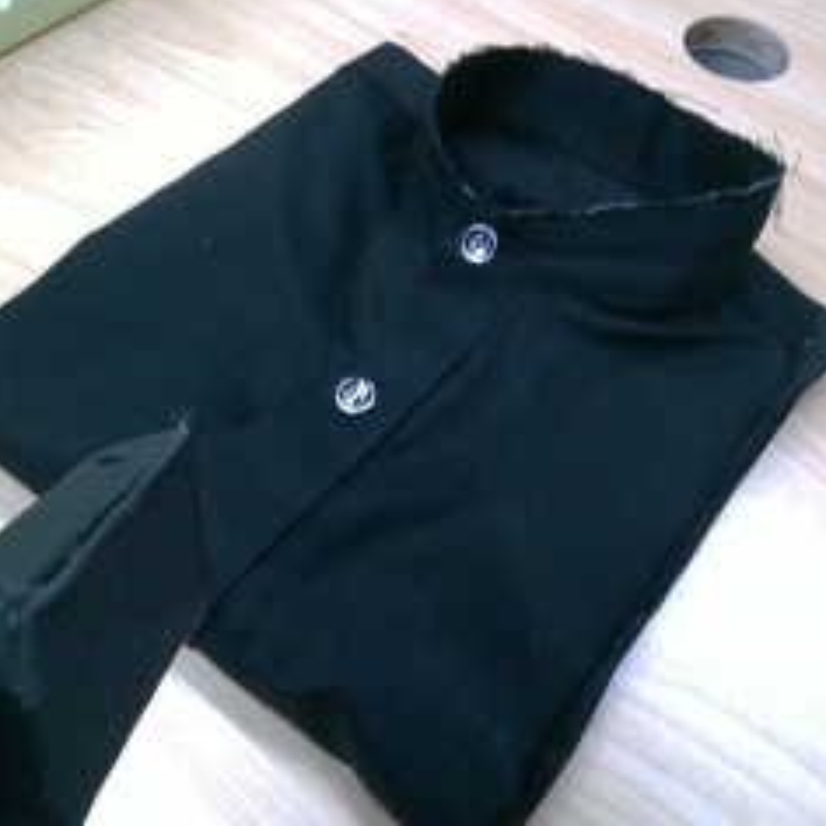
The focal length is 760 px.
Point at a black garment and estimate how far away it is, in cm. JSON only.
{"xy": [463, 243], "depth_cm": 22.8}
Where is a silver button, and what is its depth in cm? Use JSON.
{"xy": [355, 390], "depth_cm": 21.3}
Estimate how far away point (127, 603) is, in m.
0.072
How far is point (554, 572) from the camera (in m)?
0.199
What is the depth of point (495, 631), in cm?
19.0
